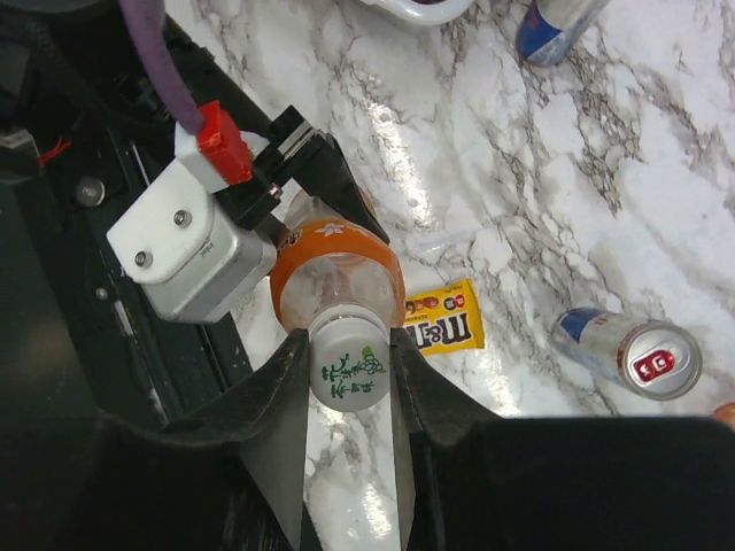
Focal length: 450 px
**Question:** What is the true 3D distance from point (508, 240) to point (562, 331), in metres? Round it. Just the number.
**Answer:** 0.10

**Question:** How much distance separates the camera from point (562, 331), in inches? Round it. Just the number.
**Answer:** 16

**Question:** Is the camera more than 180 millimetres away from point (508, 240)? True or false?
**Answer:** true

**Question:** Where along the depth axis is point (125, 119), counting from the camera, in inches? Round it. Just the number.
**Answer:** 8

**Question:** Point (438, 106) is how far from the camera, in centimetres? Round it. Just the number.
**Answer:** 43

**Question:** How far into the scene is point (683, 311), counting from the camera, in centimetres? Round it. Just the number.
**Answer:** 42

